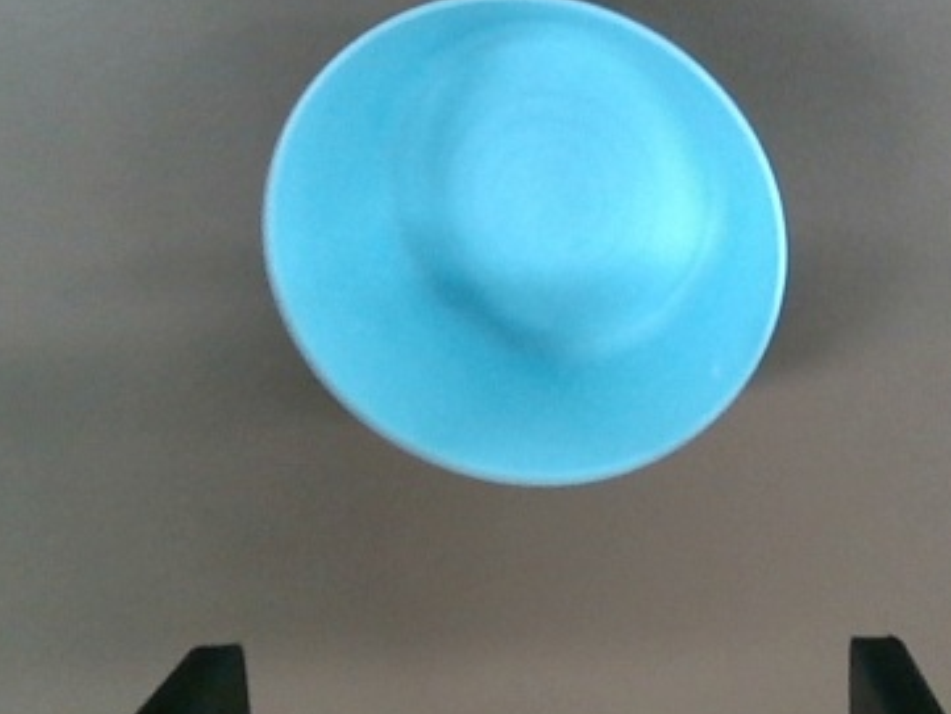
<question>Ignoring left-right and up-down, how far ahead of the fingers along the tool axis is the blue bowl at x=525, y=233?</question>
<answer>The blue bowl at x=525, y=233: 11.7 centimetres.</answer>
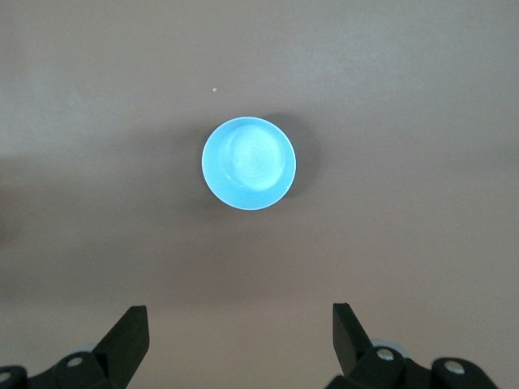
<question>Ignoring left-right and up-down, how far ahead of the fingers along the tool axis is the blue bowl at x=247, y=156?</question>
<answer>The blue bowl at x=247, y=156: 28.0 centimetres.</answer>
